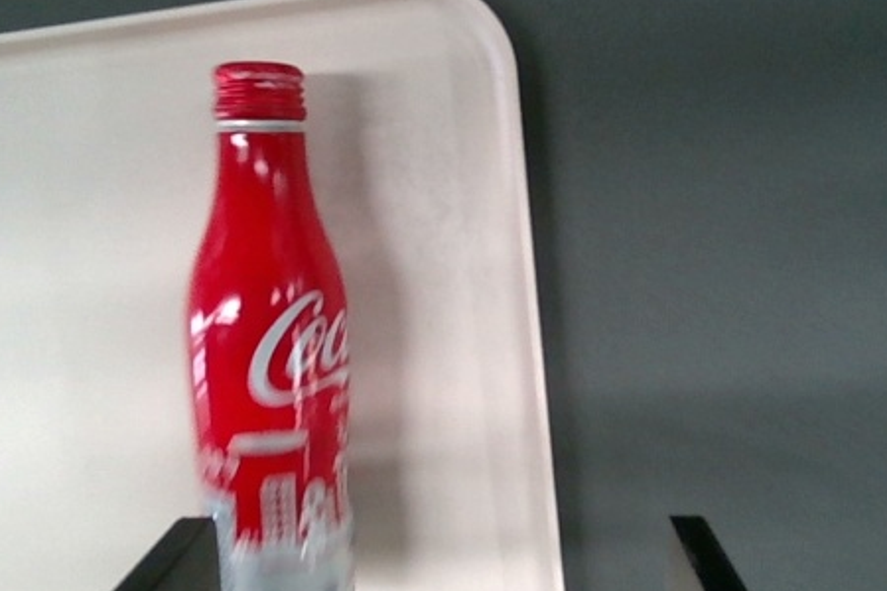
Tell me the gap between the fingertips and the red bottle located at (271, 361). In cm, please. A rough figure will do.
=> 10
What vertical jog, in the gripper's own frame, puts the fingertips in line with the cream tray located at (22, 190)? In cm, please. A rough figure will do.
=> 7 up
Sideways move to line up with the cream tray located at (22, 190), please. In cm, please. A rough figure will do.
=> 17 to the left
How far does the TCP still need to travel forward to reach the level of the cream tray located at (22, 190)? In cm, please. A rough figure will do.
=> 15
